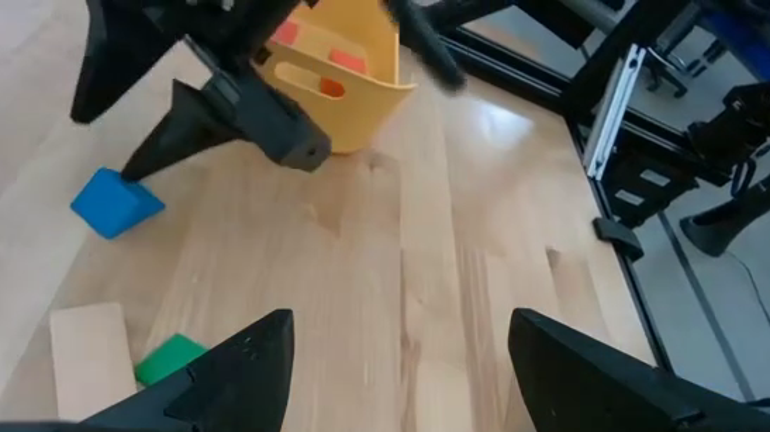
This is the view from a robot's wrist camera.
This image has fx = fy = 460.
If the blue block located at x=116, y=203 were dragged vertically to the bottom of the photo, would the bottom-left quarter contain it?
Yes.
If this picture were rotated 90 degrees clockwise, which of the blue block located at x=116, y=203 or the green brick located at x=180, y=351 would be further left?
The green brick.
